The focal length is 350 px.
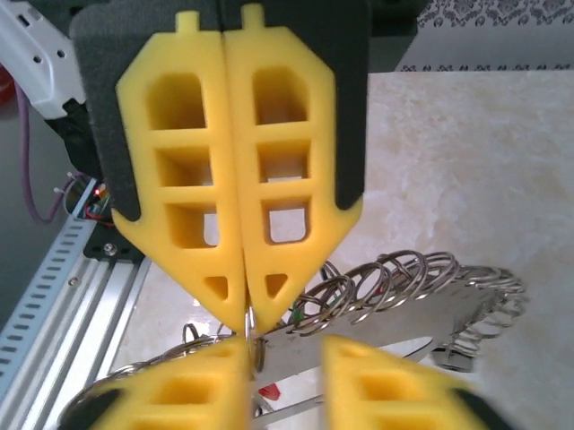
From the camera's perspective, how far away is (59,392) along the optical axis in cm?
31.6

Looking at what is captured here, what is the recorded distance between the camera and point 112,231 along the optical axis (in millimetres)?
402

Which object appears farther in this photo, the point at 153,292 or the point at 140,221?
the point at 153,292

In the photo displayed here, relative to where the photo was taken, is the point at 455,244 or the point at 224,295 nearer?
the point at 224,295

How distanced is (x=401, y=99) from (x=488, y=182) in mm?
175

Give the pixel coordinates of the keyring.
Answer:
[395,280]

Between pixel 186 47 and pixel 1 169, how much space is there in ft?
1.787

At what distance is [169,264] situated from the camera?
7.4 centimetres

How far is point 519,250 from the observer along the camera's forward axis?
353 mm

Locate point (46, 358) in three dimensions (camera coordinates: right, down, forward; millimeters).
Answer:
(-232, 135, 336)

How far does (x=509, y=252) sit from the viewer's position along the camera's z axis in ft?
1.158

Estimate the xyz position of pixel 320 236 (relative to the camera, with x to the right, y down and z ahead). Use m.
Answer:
(0.007, 0.004, 0.073)

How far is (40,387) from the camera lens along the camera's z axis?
32.1 centimetres

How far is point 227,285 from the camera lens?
3.15 inches

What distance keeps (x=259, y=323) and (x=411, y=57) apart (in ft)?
2.031

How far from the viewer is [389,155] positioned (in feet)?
1.454

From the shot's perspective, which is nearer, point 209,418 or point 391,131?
point 209,418

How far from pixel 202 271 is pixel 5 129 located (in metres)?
0.565
